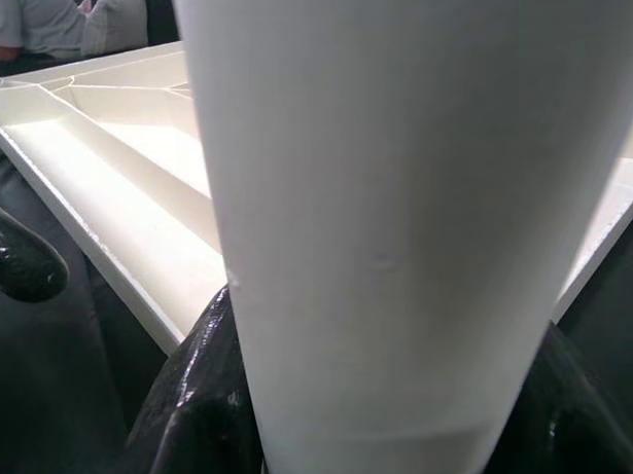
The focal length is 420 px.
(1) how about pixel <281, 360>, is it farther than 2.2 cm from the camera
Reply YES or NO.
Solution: YES
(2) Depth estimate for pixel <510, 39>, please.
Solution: About 4.1 cm.
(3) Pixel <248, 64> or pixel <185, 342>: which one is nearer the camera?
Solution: I'd say pixel <248, 64>.
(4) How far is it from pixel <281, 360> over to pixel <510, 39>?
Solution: Estimated: 4.5 cm.
